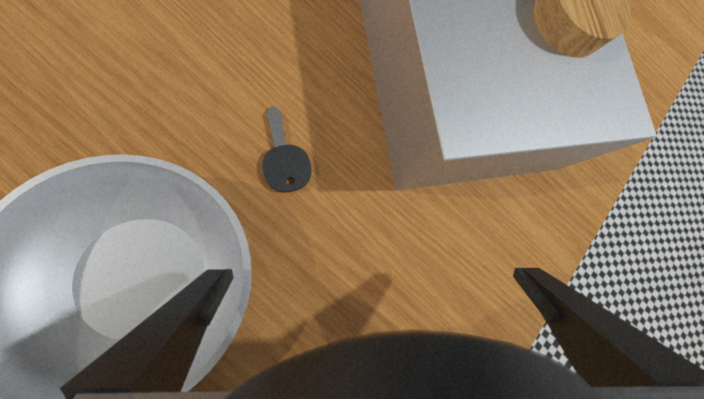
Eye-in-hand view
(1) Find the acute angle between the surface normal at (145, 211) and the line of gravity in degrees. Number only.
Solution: 25
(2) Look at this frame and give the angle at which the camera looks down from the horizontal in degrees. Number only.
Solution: 74
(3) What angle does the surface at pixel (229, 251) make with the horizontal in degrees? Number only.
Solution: 40
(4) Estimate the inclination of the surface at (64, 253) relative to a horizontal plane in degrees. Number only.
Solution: 25
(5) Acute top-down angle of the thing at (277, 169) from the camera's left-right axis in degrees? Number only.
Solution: 75
